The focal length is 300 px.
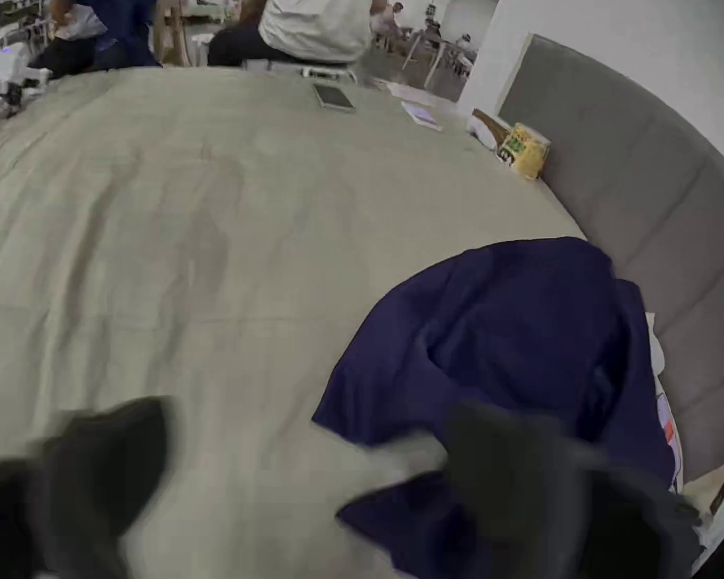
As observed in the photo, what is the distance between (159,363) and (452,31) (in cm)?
950.1

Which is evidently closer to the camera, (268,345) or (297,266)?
(268,345)

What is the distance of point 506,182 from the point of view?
55.4cm

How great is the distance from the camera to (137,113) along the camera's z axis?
329 mm

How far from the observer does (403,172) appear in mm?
416

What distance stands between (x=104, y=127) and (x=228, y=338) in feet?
1.38

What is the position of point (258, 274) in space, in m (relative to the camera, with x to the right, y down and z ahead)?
(-0.083, -0.012, 0.227)

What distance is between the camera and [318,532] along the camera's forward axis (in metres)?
0.14

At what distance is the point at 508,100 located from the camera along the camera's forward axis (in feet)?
2.44

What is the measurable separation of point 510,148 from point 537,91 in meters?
0.27

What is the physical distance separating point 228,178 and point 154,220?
99 millimetres

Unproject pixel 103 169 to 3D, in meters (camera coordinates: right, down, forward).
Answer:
(-0.300, -0.141, 0.235)

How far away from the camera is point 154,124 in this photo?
31.7 cm

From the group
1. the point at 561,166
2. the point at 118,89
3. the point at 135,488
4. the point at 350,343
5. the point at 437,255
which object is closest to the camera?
the point at 135,488

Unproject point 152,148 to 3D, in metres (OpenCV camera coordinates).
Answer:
(-0.263, -0.182, 0.283)

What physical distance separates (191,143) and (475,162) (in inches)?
20.77

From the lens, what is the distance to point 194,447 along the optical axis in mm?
140

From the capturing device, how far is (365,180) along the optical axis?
0.37m

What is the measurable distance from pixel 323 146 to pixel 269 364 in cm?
32.7

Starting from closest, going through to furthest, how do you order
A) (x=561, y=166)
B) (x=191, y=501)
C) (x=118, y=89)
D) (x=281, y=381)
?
(x=191, y=501) → (x=281, y=381) → (x=118, y=89) → (x=561, y=166)

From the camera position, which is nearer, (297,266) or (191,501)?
(191,501)

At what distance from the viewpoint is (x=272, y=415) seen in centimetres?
16.9

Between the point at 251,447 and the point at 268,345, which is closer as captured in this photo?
the point at 251,447
